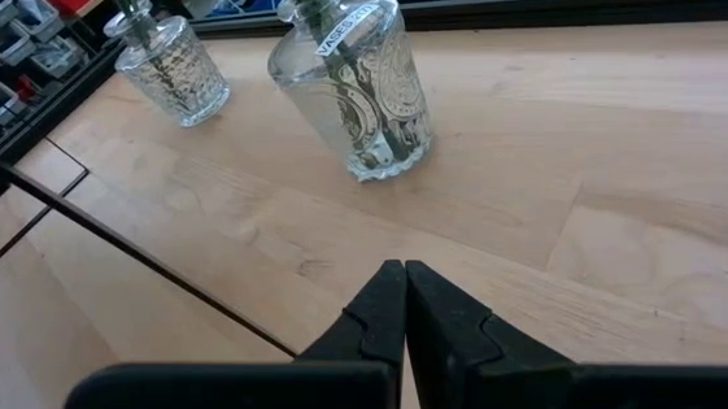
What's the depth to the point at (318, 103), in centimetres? About 20.4 cm.
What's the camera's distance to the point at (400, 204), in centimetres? Roughly 22.7 cm.
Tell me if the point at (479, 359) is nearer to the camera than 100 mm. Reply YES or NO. YES.
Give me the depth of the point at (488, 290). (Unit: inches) 7.0 in from the camera.
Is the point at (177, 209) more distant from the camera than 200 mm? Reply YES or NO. YES.
